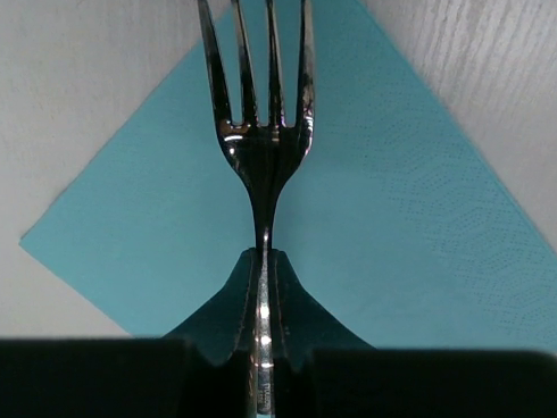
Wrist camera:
Along the viewing direction, how far away is the surface at (457, 19)? Answer: 13.9 cm, roughly.
what's the real distance the surface at (138, 240) to the surface at (186, 381) Answer: My estimate is 18.2 cm.
Order the surface at (138, 240) and the surface at (186, 381) by distance to the camera: which is closest? Answer: Closer: the surface at (186, 381)
How far does the camera sit from the surface at (450, 264)? Answer: Approximately 18.6 cm.
Given 10 cm, is the surface at (148, 153) nearer the camera than that? Answer yes or no. Answer: no
